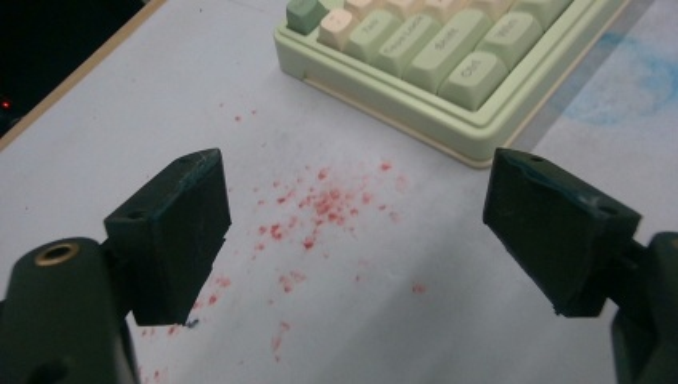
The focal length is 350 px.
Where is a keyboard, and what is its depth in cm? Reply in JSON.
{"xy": [450, 68], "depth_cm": 14.2}
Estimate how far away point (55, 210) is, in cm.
24.8
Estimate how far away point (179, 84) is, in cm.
26.9
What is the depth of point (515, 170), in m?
0.089
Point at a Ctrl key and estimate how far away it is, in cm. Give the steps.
Location: (477, 76)
Edge pixels: (454, 102), (495, 55)
Span in the image = √((495 - 454)² + (102 - 55)²) = 62 px
Actual span ≈ 2.3 cm
Depth = focal length × actual span / span in the image = 350 × 2.3 / 62 = 13.0 cm
